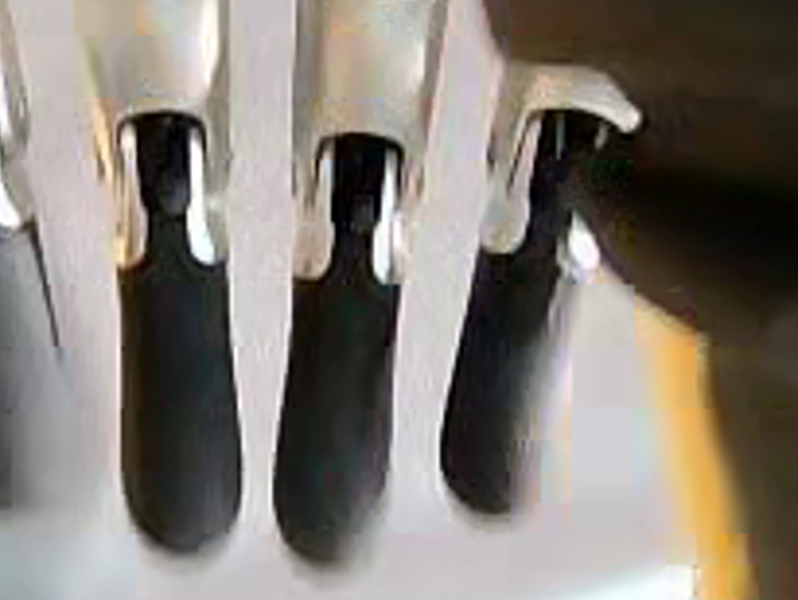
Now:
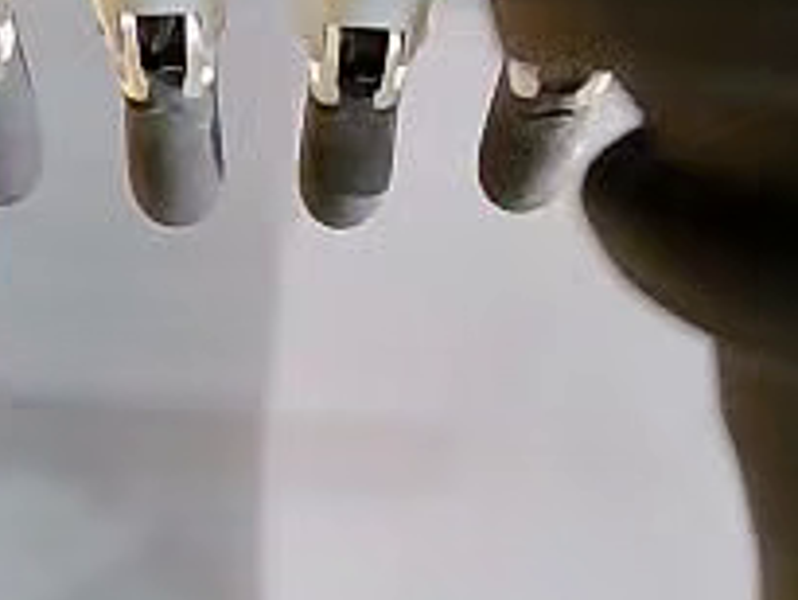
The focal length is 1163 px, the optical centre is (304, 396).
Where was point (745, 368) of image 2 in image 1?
on the gripper
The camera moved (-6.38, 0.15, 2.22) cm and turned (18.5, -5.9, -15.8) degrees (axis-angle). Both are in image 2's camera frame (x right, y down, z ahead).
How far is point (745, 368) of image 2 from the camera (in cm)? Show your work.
In image 1: it moves with the camera, so can't triangulate
Depth ≈ 8.6 cm
